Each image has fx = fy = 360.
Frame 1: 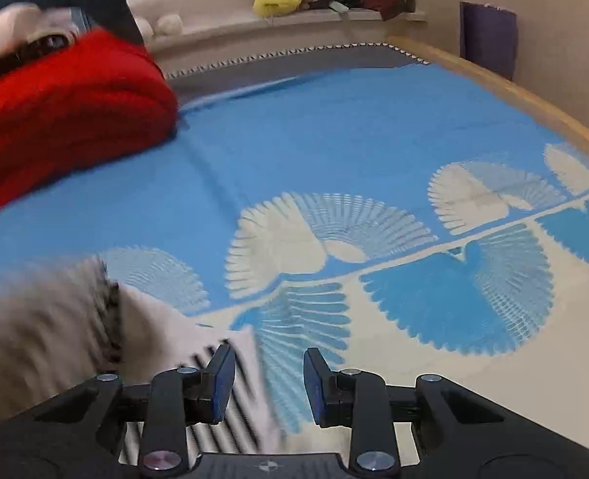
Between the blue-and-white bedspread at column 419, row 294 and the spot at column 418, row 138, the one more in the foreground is the blue-and-white bedspread at column 419, row 294.
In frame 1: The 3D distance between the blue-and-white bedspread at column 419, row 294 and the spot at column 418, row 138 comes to 36.9 cm.
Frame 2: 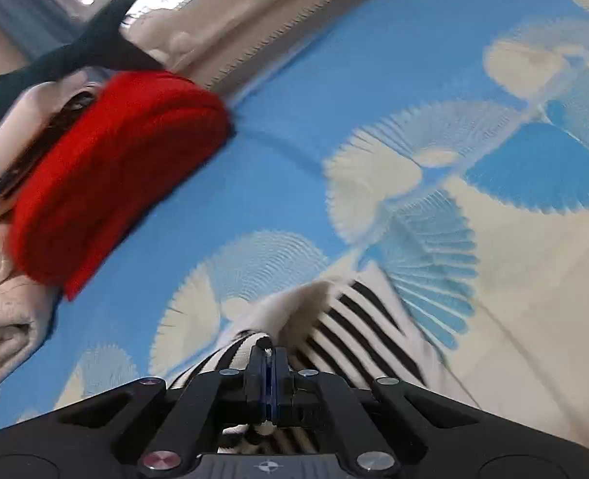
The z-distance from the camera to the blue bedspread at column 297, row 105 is 65.0 cm.
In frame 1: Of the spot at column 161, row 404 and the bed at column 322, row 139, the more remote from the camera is the bed at column 322, row 139.
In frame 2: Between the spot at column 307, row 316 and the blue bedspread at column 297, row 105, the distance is 45.3 cm.
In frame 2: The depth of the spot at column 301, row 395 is 9.3 cm.
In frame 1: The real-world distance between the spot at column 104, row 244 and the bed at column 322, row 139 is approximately 40.6 cm.
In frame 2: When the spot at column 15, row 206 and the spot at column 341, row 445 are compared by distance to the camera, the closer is the spot at column 341, row 445.
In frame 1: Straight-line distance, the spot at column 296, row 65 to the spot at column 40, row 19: 71.2 cm.
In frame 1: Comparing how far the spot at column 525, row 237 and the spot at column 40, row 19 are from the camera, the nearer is the spot at column 525, row 237.
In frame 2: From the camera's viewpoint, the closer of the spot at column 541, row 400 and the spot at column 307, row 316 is the spot at column 541, row 400.
